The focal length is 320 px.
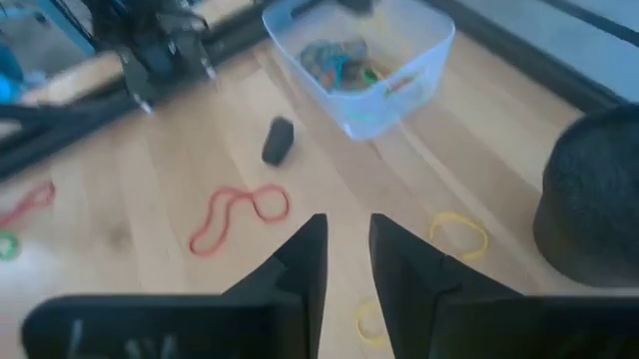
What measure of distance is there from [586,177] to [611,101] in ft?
0.533

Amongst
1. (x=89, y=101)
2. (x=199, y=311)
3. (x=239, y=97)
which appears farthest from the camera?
(x=89, y=101)

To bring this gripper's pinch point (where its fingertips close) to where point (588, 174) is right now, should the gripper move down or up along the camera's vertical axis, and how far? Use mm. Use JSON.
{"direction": "up", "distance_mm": 21}

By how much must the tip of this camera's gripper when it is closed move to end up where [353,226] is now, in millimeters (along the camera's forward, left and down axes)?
(208, -25, 29)

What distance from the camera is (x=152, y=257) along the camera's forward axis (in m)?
0.348

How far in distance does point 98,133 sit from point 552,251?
56.6 centimetres

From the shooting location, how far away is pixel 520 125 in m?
0.334

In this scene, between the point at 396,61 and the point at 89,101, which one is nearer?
the point at 396,61

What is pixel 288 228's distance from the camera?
1.089ft

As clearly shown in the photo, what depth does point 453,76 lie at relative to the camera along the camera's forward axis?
0.384m

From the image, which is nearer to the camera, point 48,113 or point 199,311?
point 199,311

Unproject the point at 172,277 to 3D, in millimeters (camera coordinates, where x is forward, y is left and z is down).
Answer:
(332, 149, 102)

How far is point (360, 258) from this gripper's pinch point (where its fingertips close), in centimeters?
20.2

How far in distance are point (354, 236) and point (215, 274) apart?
14.4 cm

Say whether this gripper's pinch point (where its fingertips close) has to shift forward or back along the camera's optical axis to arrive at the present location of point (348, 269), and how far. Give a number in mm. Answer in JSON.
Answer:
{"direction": "forward", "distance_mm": 189}

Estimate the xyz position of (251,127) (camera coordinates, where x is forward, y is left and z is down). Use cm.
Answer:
(41.4, 8.4, -6.5)

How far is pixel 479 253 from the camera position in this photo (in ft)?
0.920

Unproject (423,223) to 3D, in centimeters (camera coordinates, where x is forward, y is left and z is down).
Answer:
(30.4, -10.0, 4.3)

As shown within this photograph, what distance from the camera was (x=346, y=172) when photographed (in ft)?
1.151

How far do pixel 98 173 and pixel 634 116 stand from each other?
552 millimetres

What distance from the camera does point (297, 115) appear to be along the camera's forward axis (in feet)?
1.336

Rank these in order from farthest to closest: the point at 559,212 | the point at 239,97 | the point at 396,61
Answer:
the point at 239,97 → the point at 396,61 → the point at 559,212

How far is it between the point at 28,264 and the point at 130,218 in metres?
0.131

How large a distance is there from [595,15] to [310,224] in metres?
0.504

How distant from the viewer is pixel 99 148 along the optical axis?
18.00 inches

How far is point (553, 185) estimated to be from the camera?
0.210m
